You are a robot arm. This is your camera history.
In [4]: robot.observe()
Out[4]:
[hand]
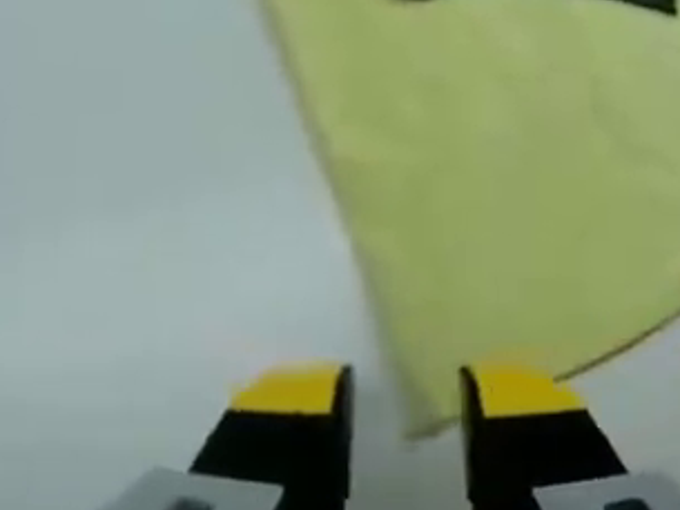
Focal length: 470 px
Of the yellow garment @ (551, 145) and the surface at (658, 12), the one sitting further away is the surface at (658, 12).
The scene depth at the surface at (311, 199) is 16.1 cm.
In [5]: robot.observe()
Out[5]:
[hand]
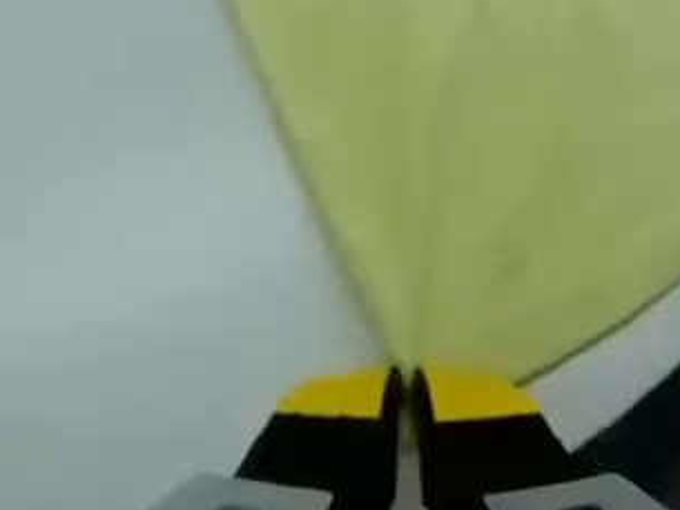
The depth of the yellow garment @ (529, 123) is 15.0 cm.
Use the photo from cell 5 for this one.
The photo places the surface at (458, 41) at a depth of 15.9 cm.
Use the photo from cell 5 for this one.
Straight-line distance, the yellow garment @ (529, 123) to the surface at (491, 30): 4.3 cm.
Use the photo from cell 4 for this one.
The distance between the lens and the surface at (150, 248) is 14.6 cm.
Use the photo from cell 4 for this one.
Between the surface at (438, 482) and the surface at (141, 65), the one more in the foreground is the surface at (438, 482).
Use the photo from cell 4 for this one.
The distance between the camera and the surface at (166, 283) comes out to 14.2 cm.
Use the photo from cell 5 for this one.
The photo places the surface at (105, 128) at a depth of 15.6 cm.
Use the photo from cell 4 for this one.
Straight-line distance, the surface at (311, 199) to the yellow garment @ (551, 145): 10.6 cm.
